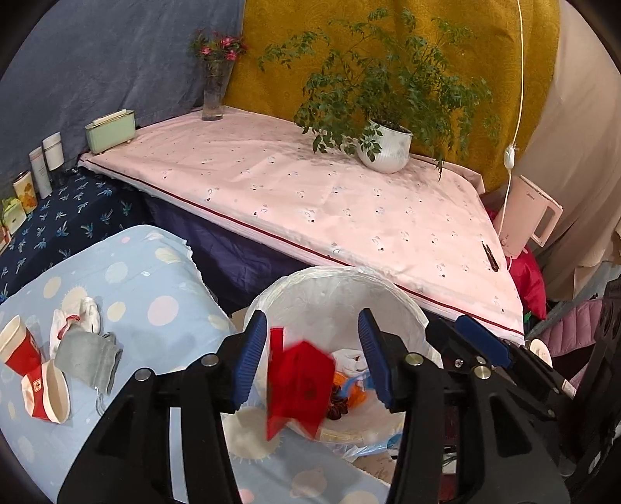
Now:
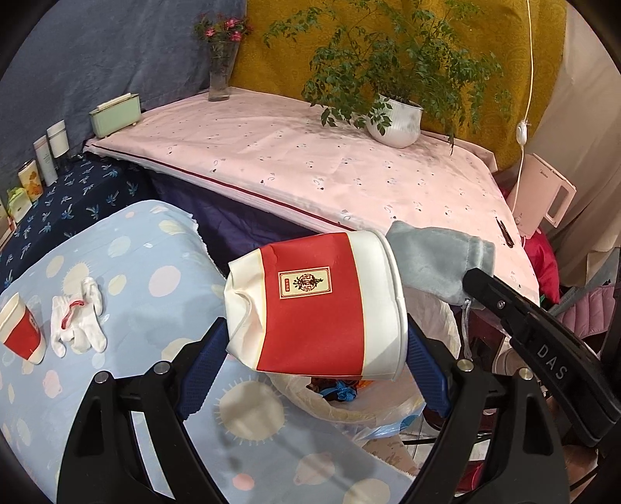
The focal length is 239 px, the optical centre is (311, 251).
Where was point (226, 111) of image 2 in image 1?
[219, 133]
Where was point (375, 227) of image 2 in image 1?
[363, 260]
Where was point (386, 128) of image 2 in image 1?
[376, 155]
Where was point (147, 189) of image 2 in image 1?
[140, 208]
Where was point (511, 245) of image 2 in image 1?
[496, 269]
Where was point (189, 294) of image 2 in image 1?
[187, 325]
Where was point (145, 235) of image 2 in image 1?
[141, 263]
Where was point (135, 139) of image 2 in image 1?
[130, 159]
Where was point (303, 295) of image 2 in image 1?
moved
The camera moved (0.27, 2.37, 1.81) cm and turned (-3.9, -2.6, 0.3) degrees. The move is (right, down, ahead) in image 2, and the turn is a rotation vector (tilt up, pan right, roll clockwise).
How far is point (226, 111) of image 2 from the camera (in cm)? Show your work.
Match in image 1: (219, 133)
Lens distortion: too large to triangulate
Depth ≈ 68.6 cm
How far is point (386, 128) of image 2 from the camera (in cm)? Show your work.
Match in image 1: (376, 155)
Lens distortion: too large to triangulate
Depth ≈ 55.5 cm
